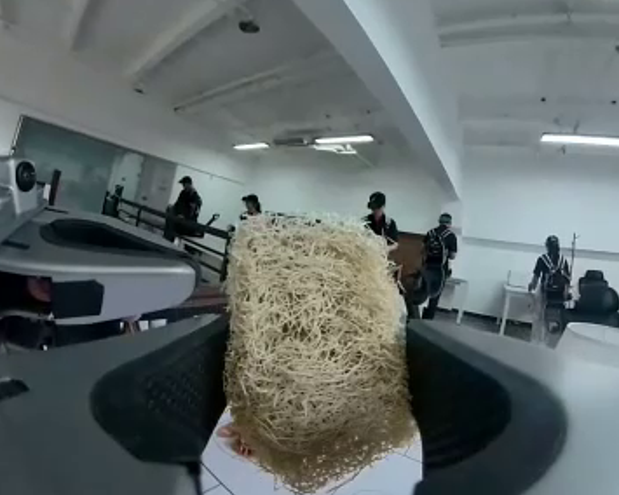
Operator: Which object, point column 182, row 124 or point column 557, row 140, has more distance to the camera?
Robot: point column 182, row 124
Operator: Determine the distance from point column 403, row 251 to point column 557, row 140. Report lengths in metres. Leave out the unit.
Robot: 3.18
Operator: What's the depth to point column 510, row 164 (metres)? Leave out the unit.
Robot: 3.74
